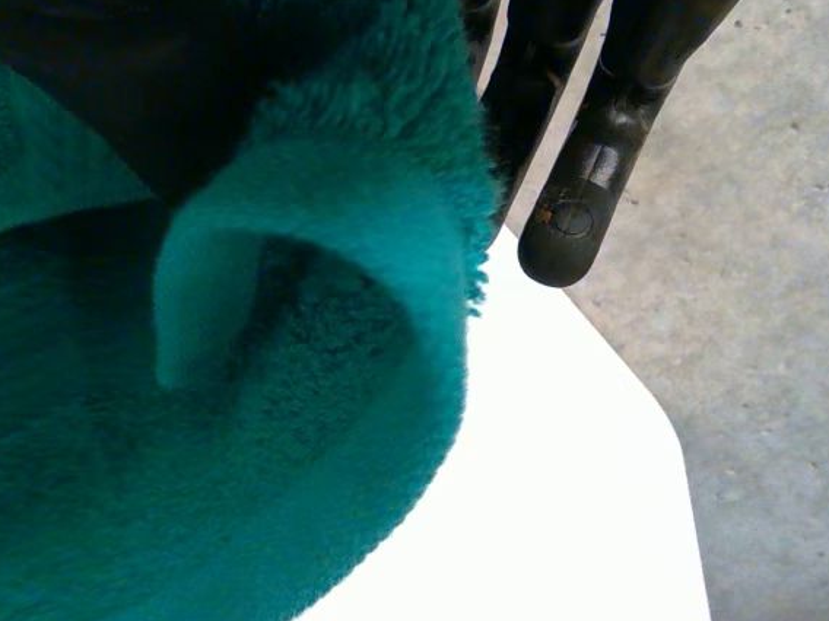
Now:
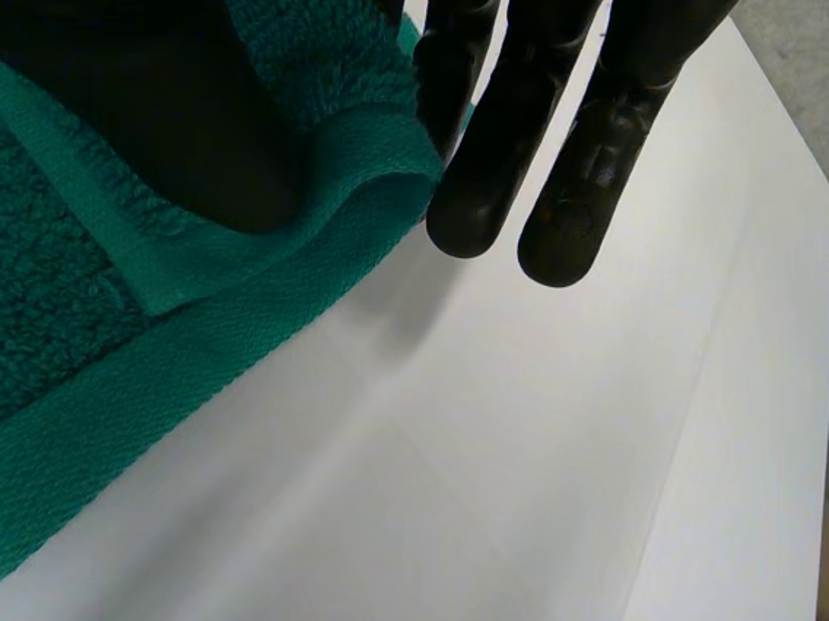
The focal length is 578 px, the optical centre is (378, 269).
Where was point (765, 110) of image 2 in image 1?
[594, 358]
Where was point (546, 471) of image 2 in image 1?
out of view
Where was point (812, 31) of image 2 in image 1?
[613, 285]
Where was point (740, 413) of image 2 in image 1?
out of view
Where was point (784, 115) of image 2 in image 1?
[610, 355]
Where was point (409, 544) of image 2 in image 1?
out of view
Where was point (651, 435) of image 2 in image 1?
out of view
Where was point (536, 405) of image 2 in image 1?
out of view
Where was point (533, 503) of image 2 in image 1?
out of view
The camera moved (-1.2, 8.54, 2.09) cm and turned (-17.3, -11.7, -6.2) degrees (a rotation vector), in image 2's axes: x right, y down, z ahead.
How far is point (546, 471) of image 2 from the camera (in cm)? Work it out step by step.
In image 1: out of view, so can't triangulate
Depth by eye ≈ 17.8 cm
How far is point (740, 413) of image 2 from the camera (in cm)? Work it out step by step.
In image 1: out of view, so can't triangulate
Depth by eye ≈ 27.6 cm
